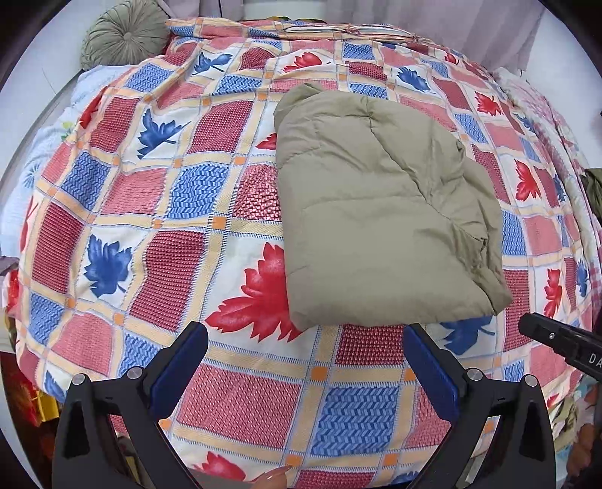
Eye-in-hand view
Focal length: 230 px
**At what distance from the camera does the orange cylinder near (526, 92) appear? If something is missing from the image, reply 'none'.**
none

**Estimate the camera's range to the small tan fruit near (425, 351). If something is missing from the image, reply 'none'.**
none

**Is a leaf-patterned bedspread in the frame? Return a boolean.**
True

